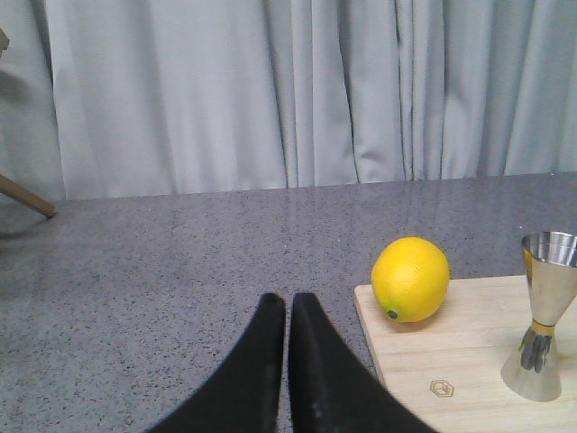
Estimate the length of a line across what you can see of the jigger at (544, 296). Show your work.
Physical span ≈ 12.3 cm
Edge pixels: (528, 398), (555, 231)
Span in the image = √((555 − 528)² + (398 − 231)²) = 169 px
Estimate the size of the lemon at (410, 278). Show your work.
Physical span ≈ 7.5 cm
Edge pixels: (410, 237), (410, 321)
Span in the image = 321 − 237 = 84 px
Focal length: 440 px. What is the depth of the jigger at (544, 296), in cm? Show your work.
Depth = focal length × physical span / span in the image = 440 × 12.3 / 169 = 32.0 cm
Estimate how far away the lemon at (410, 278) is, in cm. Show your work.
Depth = focal length × physical span / span in the image = 440 × 7.5 / 84 = 39.3 cm
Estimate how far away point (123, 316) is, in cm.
46.3
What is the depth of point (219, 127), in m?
0.72
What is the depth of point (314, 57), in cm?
67.1
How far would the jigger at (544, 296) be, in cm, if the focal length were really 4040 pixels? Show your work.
Depth = focal length × physical span / span in the image = 4040 × 12.3 / 169 = 294.0 cm
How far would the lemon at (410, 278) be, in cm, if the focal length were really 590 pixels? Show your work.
Depth = focal length × physical span / span in the image = 590 × 7.5 / 84 = 52.7 cm
